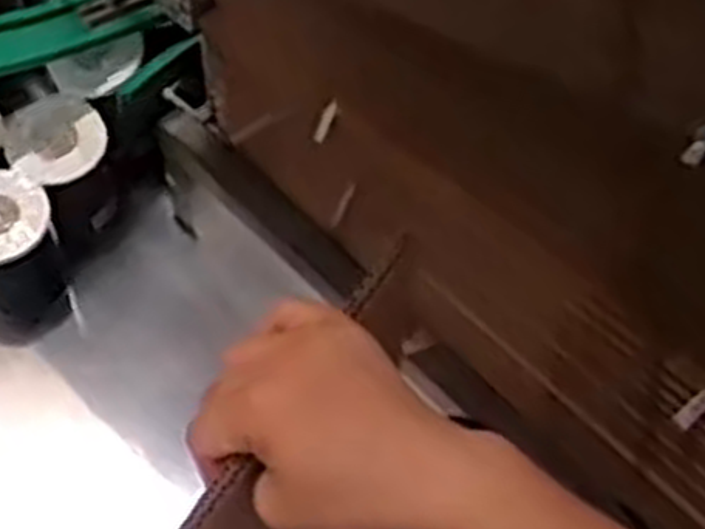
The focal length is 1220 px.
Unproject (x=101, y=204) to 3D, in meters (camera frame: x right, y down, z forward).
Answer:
(-0.240, -0.057, 1.142)

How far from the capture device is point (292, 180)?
977 mm

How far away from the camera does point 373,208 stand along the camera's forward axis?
0.933 metres

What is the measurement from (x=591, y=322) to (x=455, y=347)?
13.5 centimetres

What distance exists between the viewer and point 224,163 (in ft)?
3.370

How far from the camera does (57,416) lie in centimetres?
110.5

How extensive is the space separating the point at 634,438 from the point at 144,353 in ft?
1.655

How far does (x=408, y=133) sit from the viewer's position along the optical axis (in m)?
0.871

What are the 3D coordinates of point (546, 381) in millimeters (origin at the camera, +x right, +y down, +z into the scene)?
(137, 84, 898)

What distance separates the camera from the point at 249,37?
0.927 metres

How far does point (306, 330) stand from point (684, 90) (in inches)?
10.72

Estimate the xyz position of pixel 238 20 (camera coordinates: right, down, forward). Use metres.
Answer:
(-0.088, -0.185, 0.925)

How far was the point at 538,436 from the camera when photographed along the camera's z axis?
92.9cm

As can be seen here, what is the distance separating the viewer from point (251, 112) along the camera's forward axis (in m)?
0.982

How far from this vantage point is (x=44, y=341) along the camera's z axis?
113.1cm

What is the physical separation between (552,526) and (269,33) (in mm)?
508

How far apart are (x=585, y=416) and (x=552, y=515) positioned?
0.391m
